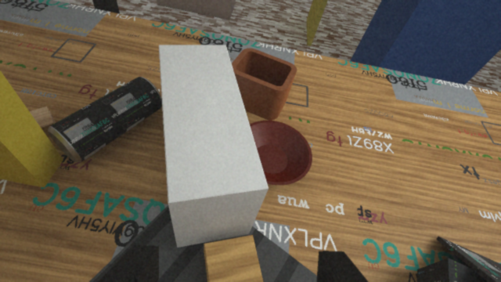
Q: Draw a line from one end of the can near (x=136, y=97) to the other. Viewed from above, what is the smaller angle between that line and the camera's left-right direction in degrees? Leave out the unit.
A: 54
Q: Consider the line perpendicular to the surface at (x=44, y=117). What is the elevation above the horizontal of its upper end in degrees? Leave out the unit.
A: 90
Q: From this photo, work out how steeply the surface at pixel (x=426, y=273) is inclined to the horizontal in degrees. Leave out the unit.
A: 90
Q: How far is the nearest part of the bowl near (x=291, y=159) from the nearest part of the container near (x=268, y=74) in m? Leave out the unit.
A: 0.026
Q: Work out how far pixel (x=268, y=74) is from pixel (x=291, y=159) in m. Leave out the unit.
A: 0.157
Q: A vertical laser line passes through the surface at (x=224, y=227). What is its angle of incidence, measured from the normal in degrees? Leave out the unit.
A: 90
